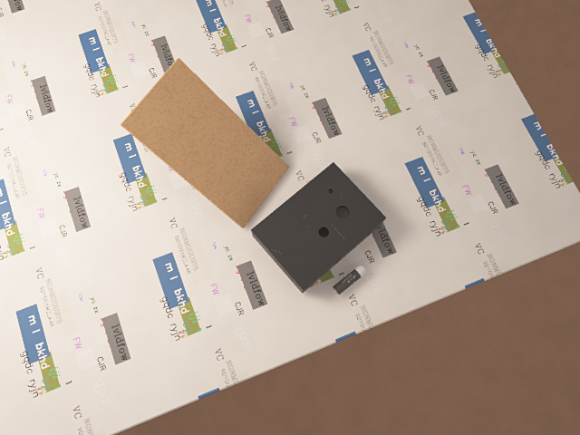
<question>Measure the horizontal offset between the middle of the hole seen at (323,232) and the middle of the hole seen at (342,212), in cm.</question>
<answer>3.9</answer>
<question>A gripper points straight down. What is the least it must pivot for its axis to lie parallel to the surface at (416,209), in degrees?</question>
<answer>90</answer>
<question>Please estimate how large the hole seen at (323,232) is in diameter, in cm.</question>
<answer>1.4</answer>
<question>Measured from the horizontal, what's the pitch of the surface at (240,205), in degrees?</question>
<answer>36</answer>
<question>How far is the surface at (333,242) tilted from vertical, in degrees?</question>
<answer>90</answer>
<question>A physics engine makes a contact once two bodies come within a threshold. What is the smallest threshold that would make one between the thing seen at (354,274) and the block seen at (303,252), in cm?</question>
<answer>2.1</answer>
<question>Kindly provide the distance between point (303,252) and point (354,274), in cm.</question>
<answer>8.0</answer>
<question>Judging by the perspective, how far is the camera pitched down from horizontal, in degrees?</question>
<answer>75</answer>
